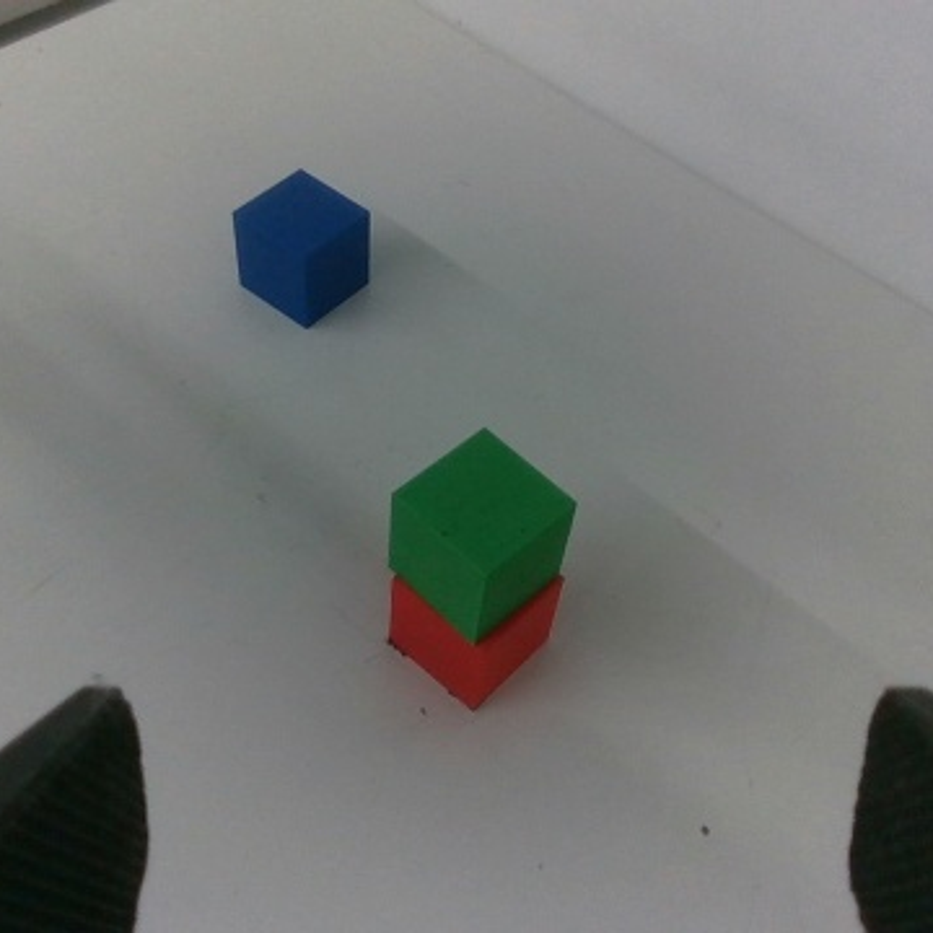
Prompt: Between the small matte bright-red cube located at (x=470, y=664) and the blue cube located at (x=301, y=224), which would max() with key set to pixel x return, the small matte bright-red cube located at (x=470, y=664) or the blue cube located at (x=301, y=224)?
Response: the small matte bright-red cube

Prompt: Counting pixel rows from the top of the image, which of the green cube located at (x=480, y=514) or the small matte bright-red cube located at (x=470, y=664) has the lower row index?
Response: the green cube

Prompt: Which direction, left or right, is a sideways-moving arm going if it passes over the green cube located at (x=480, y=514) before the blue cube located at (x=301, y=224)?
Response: left

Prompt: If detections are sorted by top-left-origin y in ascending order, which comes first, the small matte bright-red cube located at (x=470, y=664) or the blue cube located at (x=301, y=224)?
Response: the blue cube

